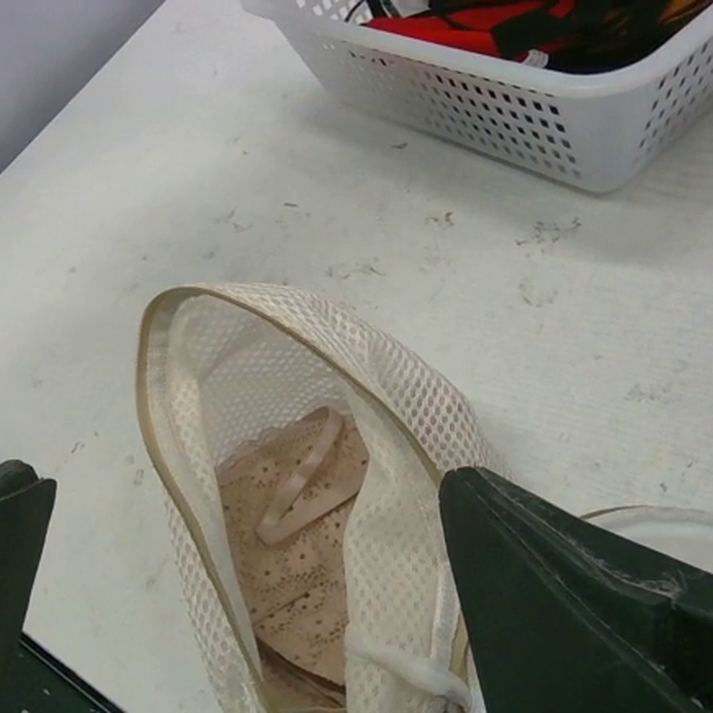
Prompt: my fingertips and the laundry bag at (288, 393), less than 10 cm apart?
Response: Nope

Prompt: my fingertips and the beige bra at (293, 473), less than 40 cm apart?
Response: Yep

